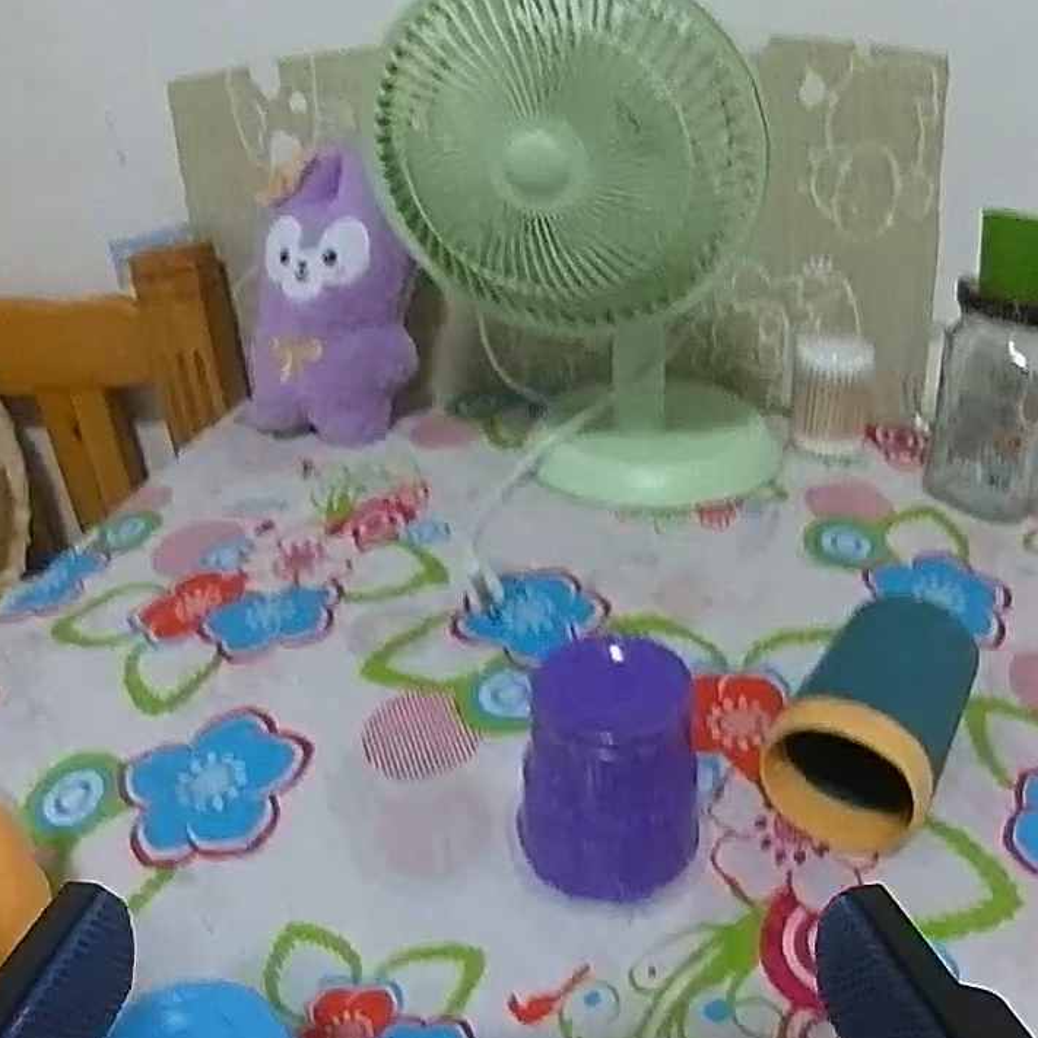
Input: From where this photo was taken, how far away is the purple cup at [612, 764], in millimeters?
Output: 273 mm
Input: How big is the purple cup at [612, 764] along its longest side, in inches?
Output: 3.6 in
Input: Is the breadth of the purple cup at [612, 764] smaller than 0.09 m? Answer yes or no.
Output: Yes
